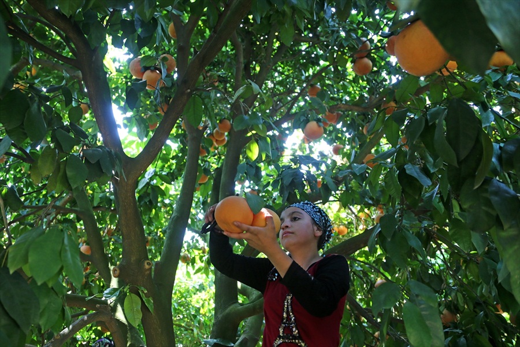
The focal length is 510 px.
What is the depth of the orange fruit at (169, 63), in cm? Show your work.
Edge pixels: (163, 54), (172, 71)
Real size ≈ 12.5 cm
Size in pixels = √((172 − 163)² + (71 − 54)²) = 19 px
Depth = focal length × real size ÷ size in pixels = 510 × 12.5 ÷ 19 = 335.5 cm
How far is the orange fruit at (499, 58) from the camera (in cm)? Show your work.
Edge pixels: (489, 62), (513, 62)
Real size ≈ 11.1 cm
Size in pixels = 513 − 489 = 24 px
Depth = focal length × real size ÷ size in pixels = 510 × 11.1 ÷ 24 = 235.9 cm
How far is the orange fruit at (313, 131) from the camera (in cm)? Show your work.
Edge pixels: (303, 130), (323, 130)
Real size ≈ 15.6 cm
Size in pixels = 323 − 303 = 20 px
Depth = focal length × real size ÷ size in pixels = 510 × 15.6 ÷ 20 = 397.8 cm
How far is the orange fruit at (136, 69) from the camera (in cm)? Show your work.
Edge pixels: (136, 57), (141, 78)
Real size ≈ 14.4 cm
Size in pixels = √((141 − 136)² + (78 − 57)²) = 22 px
Depth = focal length × real size ÷ size in pixels = 510 × 14.4 ÷ 22 = 333.8 cm
